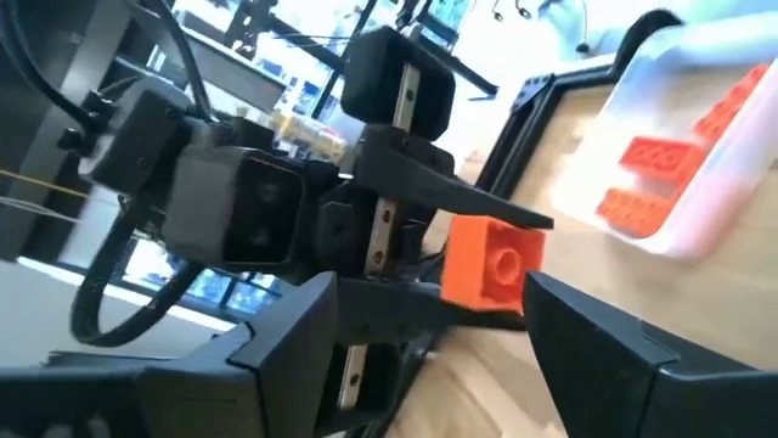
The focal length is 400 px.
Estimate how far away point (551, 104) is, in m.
0.57
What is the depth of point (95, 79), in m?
2.76
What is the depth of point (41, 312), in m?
2.69
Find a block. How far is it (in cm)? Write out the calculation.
Location: (492, 250)
Edges: (483, 309), (500, 222)
Size in pixels = sqrt((500 - 483)**2 + (309 - 222)**2) = 89 px
Real size ~ 3.4 cm
Depth = focal length * real size / size in pixels = 400 * 3.4 / 89 = 15.3 cm
